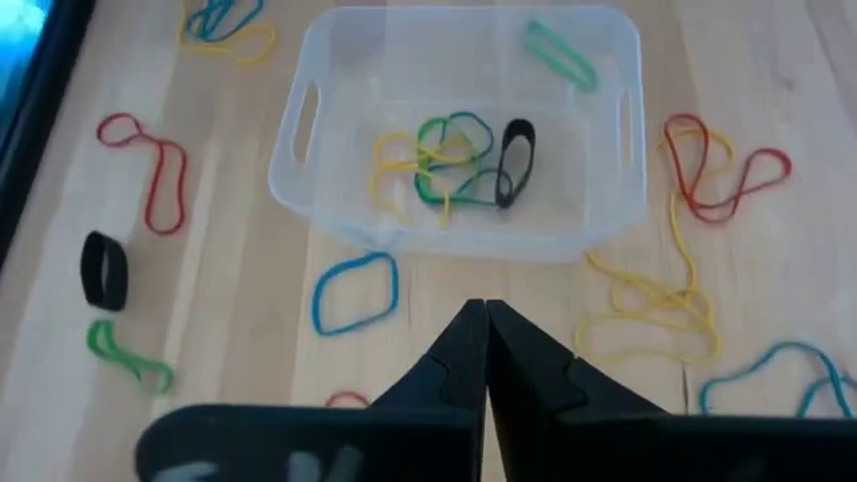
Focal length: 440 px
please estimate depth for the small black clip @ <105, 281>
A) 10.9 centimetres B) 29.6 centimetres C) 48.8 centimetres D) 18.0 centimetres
B)
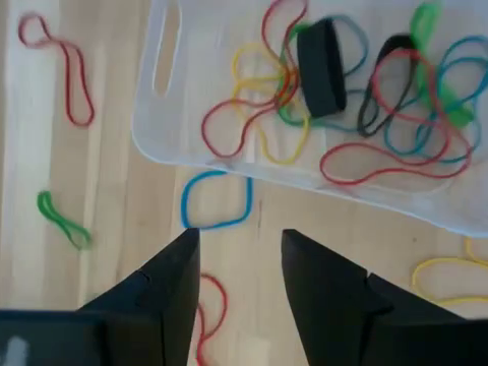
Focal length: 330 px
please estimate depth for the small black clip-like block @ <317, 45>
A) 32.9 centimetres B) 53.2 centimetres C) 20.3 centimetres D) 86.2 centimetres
C)
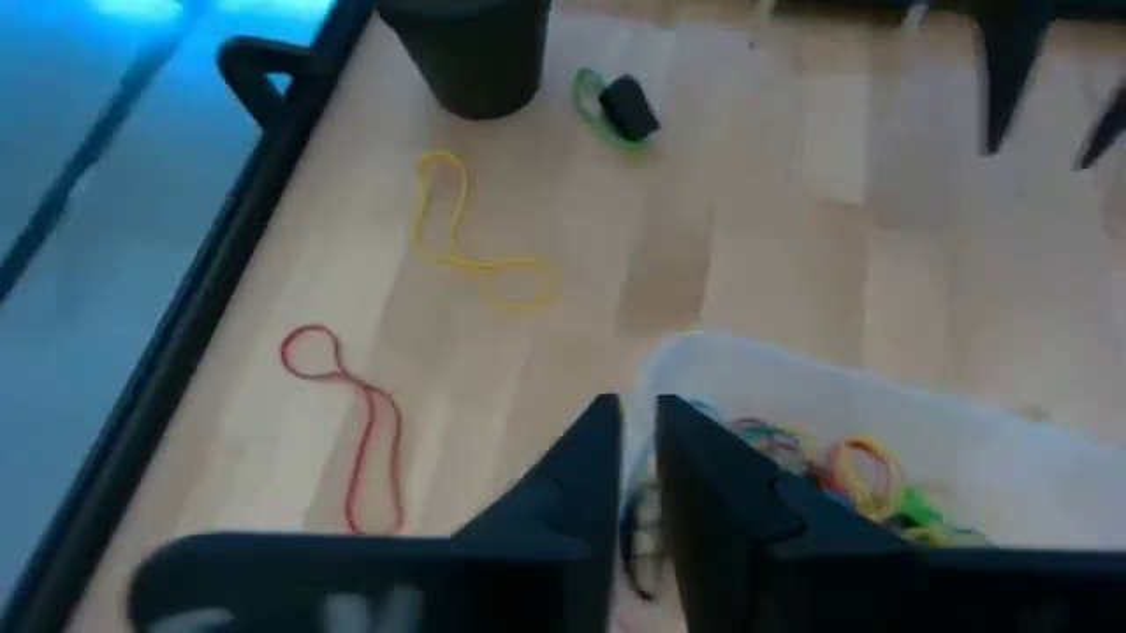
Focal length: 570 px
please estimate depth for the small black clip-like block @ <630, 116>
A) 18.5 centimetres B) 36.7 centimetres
B)
